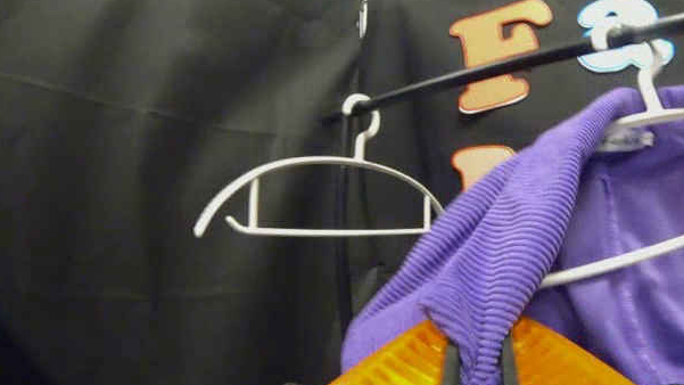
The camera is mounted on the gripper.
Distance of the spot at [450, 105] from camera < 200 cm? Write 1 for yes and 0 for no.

1

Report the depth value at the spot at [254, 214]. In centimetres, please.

about 35.4 cm

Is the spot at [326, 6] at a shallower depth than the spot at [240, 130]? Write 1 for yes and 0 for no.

0

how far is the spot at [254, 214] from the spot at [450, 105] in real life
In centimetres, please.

about 65.2 cm

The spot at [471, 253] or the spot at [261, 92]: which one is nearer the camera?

the spot at [471, 253]

